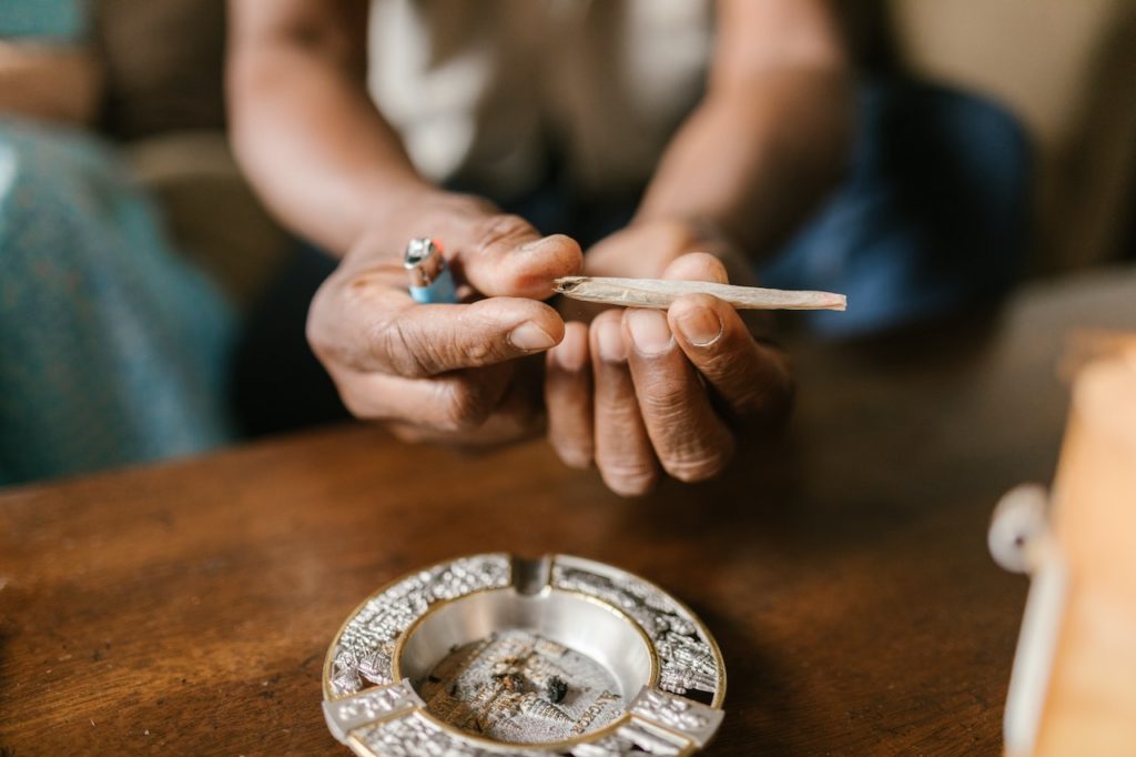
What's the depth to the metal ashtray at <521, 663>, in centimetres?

38.9 centimetres

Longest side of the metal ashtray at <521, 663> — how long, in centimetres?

12.5 centimetres

